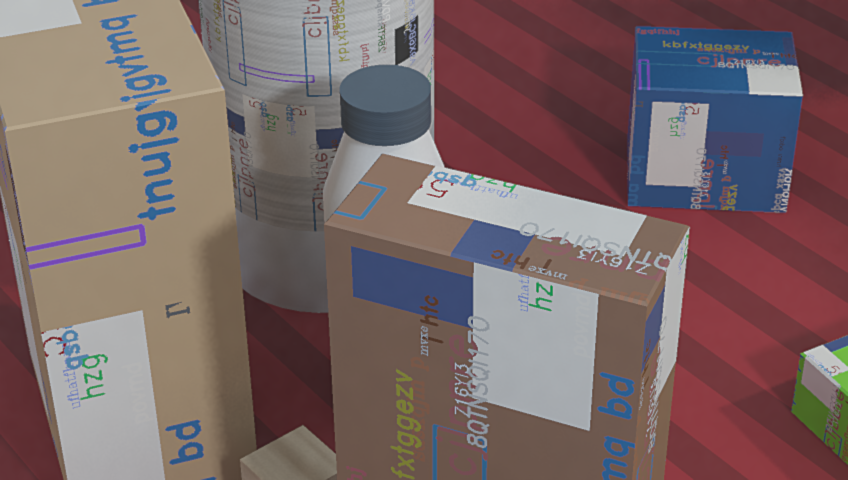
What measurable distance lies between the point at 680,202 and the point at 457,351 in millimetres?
294

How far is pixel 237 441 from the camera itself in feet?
1.976

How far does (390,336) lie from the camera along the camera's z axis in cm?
47.8

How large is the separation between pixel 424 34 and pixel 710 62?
0.473ft

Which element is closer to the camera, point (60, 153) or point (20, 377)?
point (60, 153)

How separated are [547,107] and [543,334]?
1.210ft

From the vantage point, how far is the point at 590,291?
1.445 feet

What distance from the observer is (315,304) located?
688 mm

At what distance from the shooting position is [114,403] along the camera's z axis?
57.4 centimetres

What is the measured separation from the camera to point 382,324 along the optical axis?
47.7 cm

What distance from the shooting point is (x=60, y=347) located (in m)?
0.554

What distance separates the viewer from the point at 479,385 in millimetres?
475

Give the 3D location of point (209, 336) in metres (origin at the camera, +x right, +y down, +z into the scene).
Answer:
(-0.070, 0.032, 0.572)

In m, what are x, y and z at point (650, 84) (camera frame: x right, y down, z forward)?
(0.093, -0.064, 0.714)

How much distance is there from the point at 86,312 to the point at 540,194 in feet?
0.530

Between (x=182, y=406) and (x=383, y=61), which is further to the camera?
(x=383, y=61)

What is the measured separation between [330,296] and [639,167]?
11.21 inches

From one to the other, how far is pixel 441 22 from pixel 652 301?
45.8 cm

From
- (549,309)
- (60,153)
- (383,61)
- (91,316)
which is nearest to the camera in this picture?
(549,309)

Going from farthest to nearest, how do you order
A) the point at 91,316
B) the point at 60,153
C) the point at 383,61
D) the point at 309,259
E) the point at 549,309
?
the point at 309,259
the point at 383,61
the point at 91,316
the point at 60,153
the point at 549,309

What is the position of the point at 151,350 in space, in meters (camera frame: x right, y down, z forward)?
(-0.089, 0.036, 0.567)

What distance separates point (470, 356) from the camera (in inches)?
18.50

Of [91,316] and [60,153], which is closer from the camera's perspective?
[60,153]
